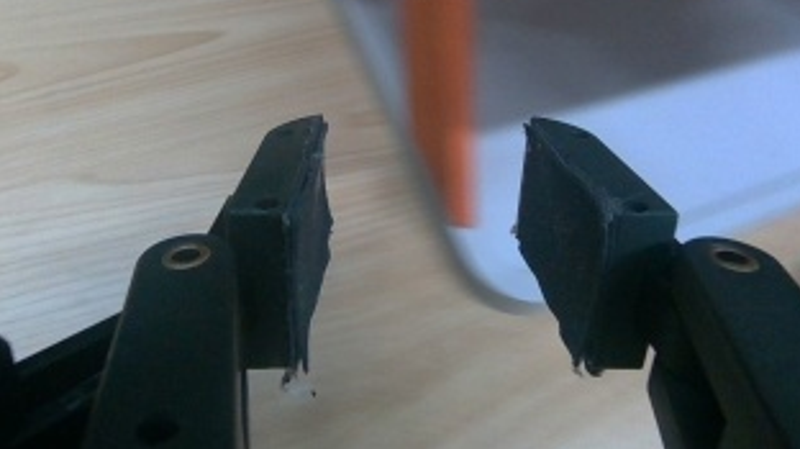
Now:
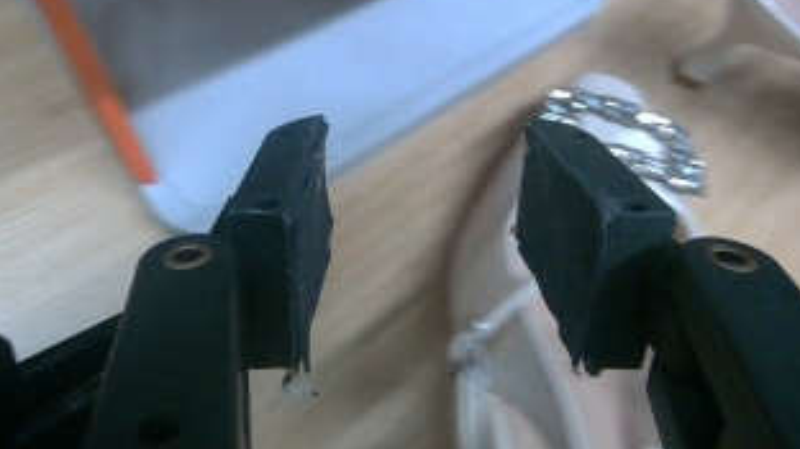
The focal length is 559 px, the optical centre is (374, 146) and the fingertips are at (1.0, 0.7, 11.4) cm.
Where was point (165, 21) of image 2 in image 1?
[479, 53]
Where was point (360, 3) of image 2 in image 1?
[675, 80]
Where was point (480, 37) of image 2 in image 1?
out of view
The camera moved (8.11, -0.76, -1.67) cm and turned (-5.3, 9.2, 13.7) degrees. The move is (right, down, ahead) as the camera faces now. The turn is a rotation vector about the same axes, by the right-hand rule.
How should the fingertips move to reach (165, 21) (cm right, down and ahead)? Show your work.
In image 1: (479, 53)
Lens distortion: small
Corrected for the turn = (479, 53) rotated by (5.3, -9.2, -13.7) degrees = (359, -11)
Disparity in x = 359 - 165 = 194 px
Pixels from centre = 359 - 374 = -15 px
Depth = (focal length * move right - pixels from centre * move ahead) / disparity = (559 * 8.11 - (-15) * (-1.67)) / 194 = (4533.49 - 25.05) / 194 = 4508.44 / 194 = 23.2 cm
Right of the camera = (x - centre x) * depth / focal length = (165 - 374) * 23.2 / 559 = -8.7 cm
Down from the camera = (y - centre y) * depth / focal length = (21 - 146) * 23.2 / 559 = -5.2 cm
From the fingertips = (right, down, depth) - fingertips = (-8.7, -5.2, 23.2) - (1.0, 0.7, 11.4) = (-9.7, -5.9, 11.8) cm
Would closing now pinch that exact spot? no
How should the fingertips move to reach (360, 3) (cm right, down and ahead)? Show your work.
In image 1: (675, 80)
Lens distortion: small
Corrected for the turn = (675, 80) rotated by (5.3, -9.2, -13.7) degrees = (545, -23)
Disparity in x = 545 - 360 = 185 px
Pixels from centre = 545 - 374 = 171 px
Depth = (focal length * move right - pixels from centre * move ahead) / disparity = (559 * 8.11 - 171 * (-1.67)) / 185 = (4533.49 - (-285.57)) / 185 = 4819.06 / 185 = 26.0 cm
Right of the camera = (x - centre x) * depth / focal length = (360 - 374) * 26.0 / 559 = -0.7 cm
Down from the camera = (y - centre y) * depth / focal length = (3 - 146) * 26.0 / 559 = -6.7 cm
From the fingertips = (right, down, depth) - fingertips = (-0.7, -6.7, 26.0) - (1.0, 0.7, 11.4) = (-1.7, -7.4, 14.6) cm
Would closing now pinch that exact spot? no
